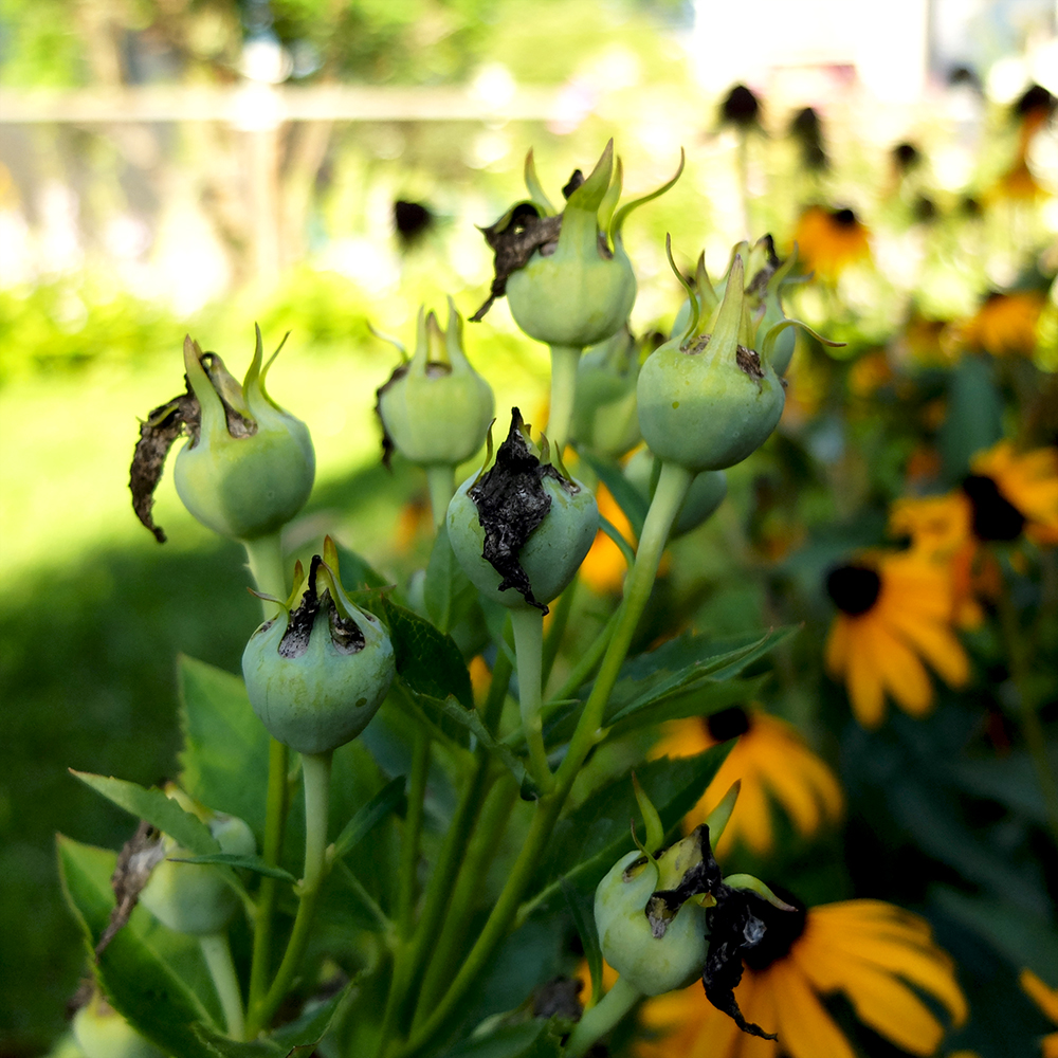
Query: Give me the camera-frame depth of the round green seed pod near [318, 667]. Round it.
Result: I'd say 0.19 m.
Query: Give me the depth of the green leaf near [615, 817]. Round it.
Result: I'd say 0.23 m.
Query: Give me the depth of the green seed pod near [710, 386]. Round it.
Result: I'd say 0.19 m.
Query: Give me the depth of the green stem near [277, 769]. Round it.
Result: I'd say 0.21 m.
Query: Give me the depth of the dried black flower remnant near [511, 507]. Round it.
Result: I'd say 0.19 m.
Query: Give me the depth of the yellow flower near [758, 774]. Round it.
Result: I'd say 0.44 m.
